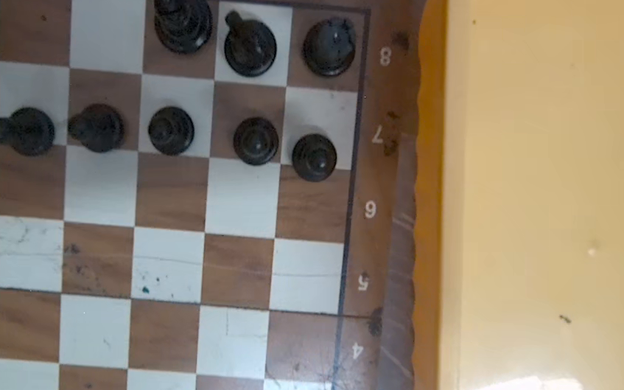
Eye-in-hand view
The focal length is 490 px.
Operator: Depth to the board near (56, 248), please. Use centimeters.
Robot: 17.3cm
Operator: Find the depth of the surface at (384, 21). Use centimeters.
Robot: 17.5cm
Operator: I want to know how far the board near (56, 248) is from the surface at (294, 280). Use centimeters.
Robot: 8.7cm
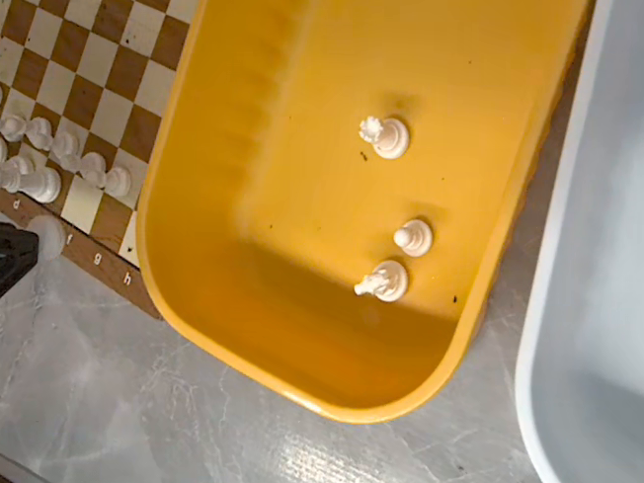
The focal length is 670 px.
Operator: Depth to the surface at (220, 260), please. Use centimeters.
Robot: 34.4cm
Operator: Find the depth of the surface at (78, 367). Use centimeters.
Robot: 41.6cm
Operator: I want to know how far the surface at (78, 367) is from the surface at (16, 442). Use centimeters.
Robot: 6.9cm
